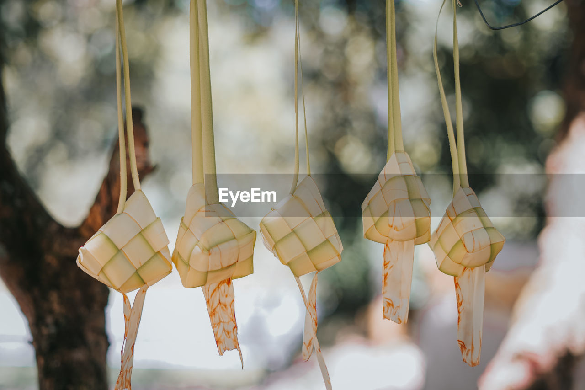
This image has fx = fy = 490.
### Length of the dangling leaf ribbon located at (x=312, y=329) (longest side)?
A) 49.0 centimeters
B) 10.4 centimeters
C) 22.6 centimeters
B

### Distance, the diamond-shaped woven pouch located at (x=211, y=243) to the dangling leaf ribbon located at (x=312, y=329)?
A) 12.2 centimeters
B) 21.9 centimeters
A

### Looking at the picture, what's the actual width of the dangling leaf ribbon located at (x=312, y=329)?
1.1 centimeters

### Would the diamond-shaped woven pouch located at (x=211, y=243) make it through a 10 centimeters-wide passage?
A) No
B) Yes
B

